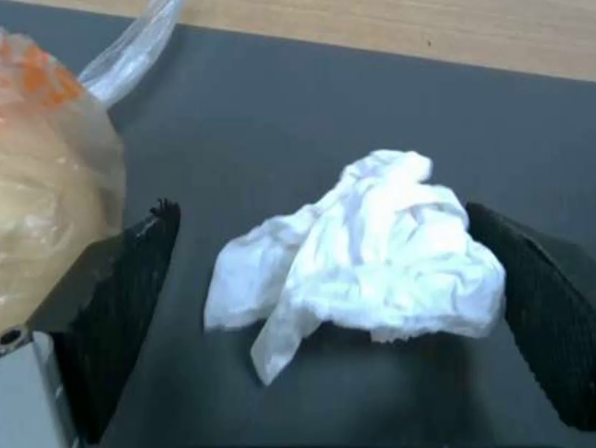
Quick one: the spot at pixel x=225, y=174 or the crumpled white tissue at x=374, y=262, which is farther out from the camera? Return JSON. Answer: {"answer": "spot at pixel x=225, y=174"}
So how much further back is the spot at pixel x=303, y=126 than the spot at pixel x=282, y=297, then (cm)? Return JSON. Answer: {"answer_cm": 7.4}
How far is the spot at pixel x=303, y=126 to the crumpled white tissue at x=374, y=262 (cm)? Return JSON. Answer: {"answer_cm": 9.2}
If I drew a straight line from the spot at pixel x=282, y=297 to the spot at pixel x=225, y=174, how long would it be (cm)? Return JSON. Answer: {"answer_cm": 6.9}
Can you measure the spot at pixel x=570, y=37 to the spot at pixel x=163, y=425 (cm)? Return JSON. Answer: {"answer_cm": 31.2}
